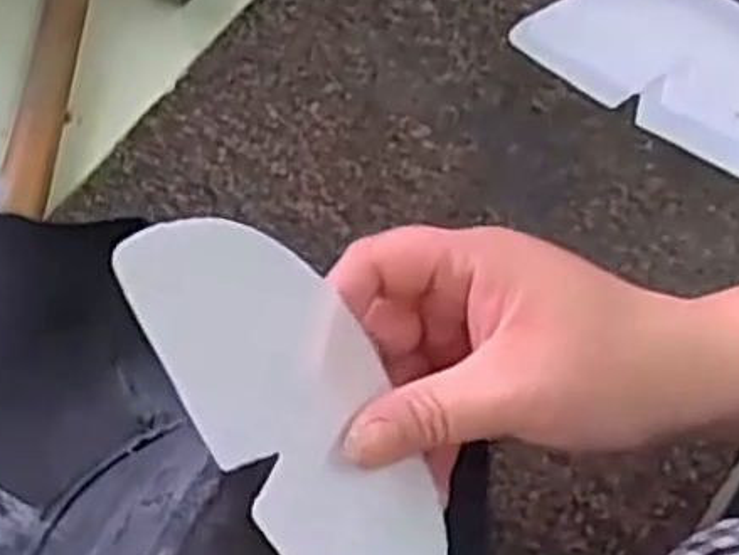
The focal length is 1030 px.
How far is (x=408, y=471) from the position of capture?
31.9 centimetres

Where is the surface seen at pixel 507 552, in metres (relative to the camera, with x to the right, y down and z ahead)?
(0.063, 0.126, 0.474)

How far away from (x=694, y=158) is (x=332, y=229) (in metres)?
0.20

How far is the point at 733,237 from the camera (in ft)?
1.81

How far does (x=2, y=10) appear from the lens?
578mm

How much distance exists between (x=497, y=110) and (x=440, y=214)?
0.07m

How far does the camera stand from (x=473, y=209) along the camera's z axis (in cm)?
54.4

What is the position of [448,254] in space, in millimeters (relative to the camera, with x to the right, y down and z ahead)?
(24, -7, 322)

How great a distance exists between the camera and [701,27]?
23.52 inches

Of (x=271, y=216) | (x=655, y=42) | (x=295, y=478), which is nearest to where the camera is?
(x=295, y=478)

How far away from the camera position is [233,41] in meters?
0.56

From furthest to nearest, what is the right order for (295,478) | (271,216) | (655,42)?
(655,42)
(271,216)
(295,478)

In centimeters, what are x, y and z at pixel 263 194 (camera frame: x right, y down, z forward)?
(-5.5, -4.3, 53.3)

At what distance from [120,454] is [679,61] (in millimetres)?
370

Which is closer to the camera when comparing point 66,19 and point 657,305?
point 657,305

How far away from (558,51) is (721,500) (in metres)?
0.25

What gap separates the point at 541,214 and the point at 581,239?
0.080 feet

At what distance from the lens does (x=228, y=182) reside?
533 mm

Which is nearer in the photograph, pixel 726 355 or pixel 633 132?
pixel 726 355

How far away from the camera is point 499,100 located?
569mm

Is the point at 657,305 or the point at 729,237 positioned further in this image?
the point at 729,237

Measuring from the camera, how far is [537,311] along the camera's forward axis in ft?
1.03

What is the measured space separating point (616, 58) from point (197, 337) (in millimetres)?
376
